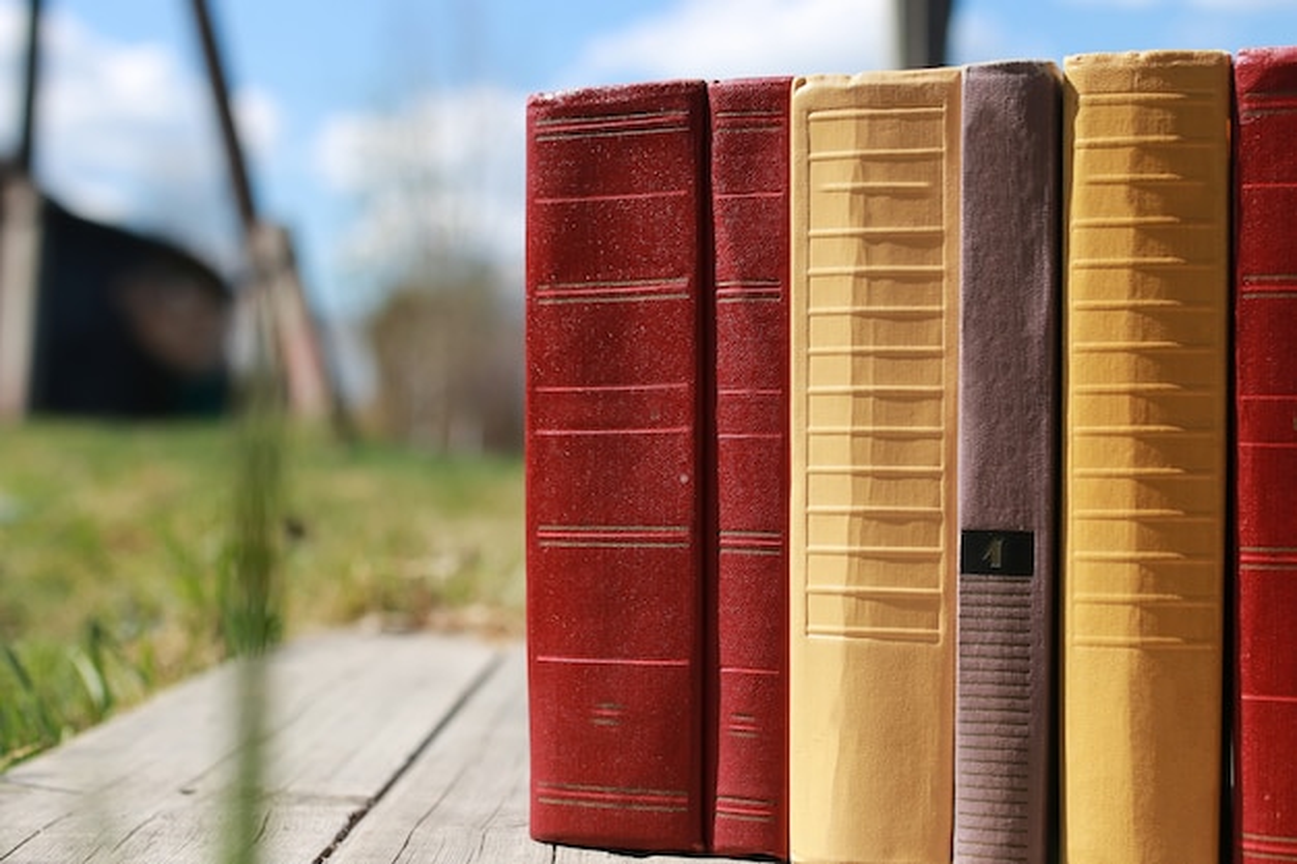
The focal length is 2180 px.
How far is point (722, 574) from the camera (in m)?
0.59
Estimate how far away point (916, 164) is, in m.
0.56
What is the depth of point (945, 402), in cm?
56.3
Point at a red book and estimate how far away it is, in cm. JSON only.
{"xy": [614, 461], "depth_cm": 59.0}
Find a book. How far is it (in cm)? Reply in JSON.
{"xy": [748, 469], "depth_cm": 58.1}
